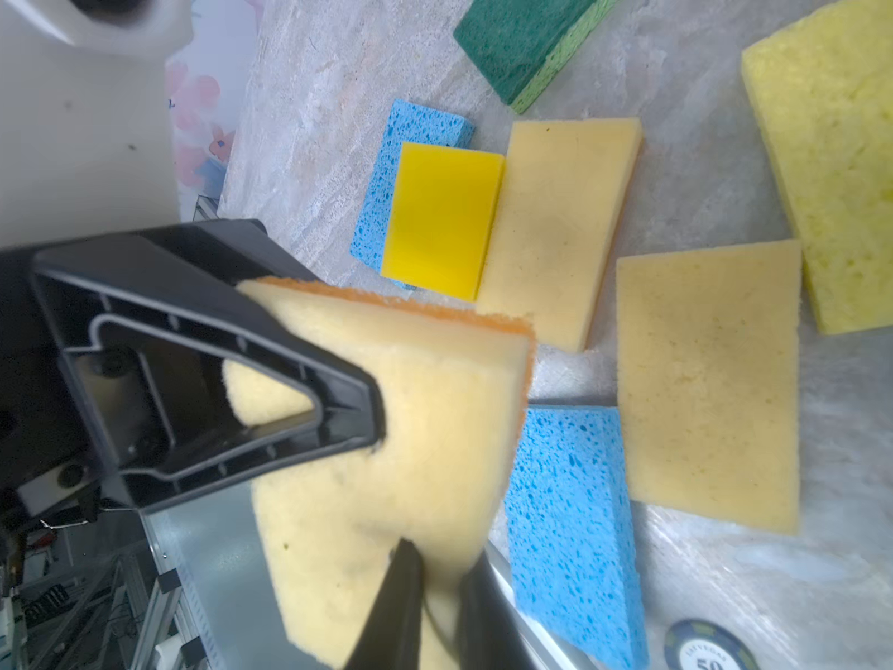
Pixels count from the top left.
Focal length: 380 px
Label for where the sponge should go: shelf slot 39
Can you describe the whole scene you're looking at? I'm looking down at a mottled grey surface with several sponges spread over it, in blue, green, yellow and tan. My black gripper is in the foreground, and part of a round chip-like object shows at the bottom edge. Off to the left there is a pale floral pattern and some metal framing.
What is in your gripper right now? A pale yellow sponge.
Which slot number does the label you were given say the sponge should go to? The label says slot 39.
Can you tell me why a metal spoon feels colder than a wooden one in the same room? Metal conducts heat away from your hand faster than wood does, so it feels colder.
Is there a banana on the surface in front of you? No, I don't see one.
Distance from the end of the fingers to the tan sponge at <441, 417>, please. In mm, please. 43
